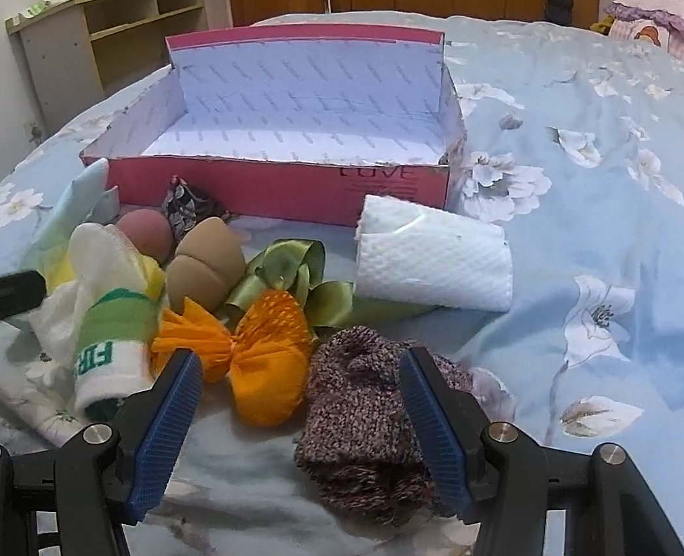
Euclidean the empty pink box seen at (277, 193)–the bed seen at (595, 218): 22.4 cm
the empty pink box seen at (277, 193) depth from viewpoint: 24.6 cm
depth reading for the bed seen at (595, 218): 24.4 cm
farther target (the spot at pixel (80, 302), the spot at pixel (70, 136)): The spot at pixel (70, 136)
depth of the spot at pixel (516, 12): 224.1 cm
